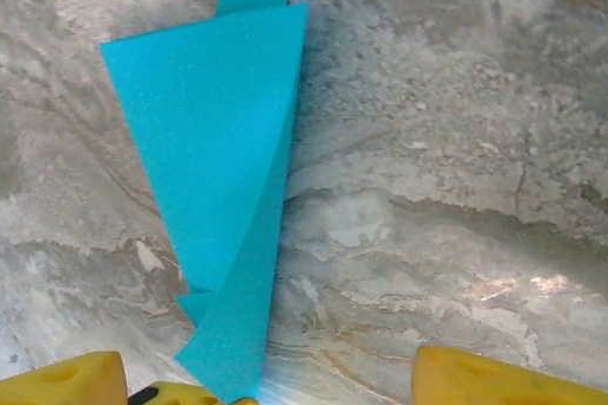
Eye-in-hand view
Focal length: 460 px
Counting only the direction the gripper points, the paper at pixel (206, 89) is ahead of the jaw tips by 67 millimetres.
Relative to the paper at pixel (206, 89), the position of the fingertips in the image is lower.
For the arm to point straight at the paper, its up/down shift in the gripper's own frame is 42 millimetres up.
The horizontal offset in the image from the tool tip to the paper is 18 millimetres left.
